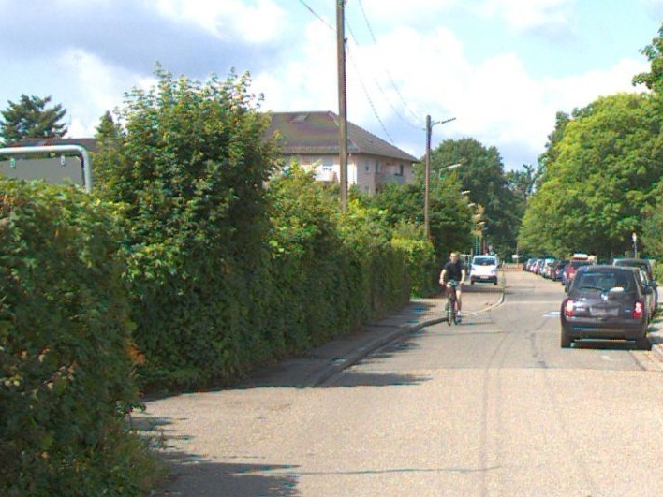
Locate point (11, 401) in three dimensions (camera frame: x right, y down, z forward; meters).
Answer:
(-1.50, 0.70, 7.48)

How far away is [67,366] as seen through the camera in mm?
8459

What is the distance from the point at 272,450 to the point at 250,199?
6858 millimetres

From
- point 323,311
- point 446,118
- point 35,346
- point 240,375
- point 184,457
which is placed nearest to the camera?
point 35,346

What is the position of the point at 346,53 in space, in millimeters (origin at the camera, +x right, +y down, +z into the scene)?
(337, -3939, 32373)

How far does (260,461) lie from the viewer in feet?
38.6

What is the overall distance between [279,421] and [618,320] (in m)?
14.0

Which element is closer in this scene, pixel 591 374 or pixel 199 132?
pixel 199 132

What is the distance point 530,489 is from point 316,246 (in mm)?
14786

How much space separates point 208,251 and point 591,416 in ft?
17.4

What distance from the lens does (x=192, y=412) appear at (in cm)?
1565

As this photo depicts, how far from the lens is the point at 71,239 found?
27.3 ft

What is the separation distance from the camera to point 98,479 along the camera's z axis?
30.8ft

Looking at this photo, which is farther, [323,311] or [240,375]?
[323,311]

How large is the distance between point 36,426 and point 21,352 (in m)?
0.39

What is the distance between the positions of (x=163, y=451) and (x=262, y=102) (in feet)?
22.9

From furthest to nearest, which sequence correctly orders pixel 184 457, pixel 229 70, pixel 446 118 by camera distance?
1. pixel 446 118
2. pixel 229 70
3. pixel 184 457

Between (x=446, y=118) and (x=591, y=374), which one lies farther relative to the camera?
(x=446, y=118)

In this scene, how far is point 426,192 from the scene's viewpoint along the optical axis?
68779mm

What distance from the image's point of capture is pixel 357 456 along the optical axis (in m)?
12.3

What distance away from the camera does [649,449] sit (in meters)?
12.8

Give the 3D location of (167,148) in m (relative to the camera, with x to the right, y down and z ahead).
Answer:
(-1.91, -1.13, 18.38)

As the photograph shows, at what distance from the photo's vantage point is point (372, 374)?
21191mm
